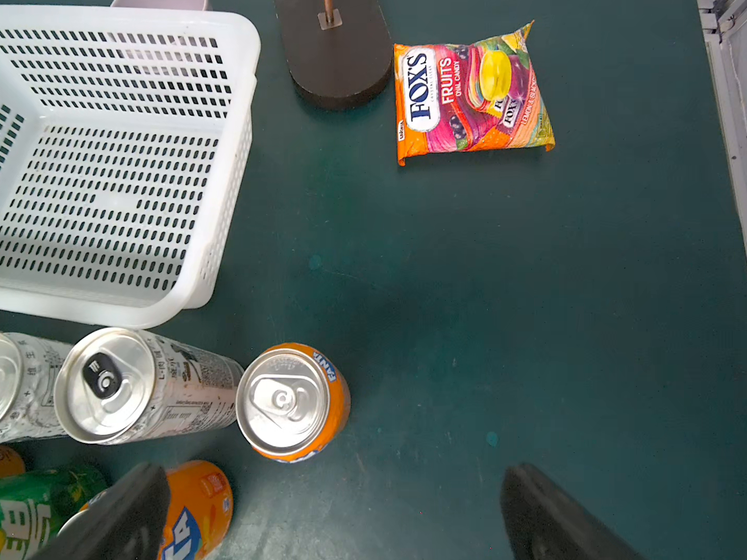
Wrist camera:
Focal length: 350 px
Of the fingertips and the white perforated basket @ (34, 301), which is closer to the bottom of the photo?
The fingertips are nearer the bottom of the photo than the white perforated basket @ (34, 301).
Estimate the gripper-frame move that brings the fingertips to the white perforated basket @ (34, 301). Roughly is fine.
It's 21 cm to the left, 3 cm down and 15 cm forward in the gripper's frame.
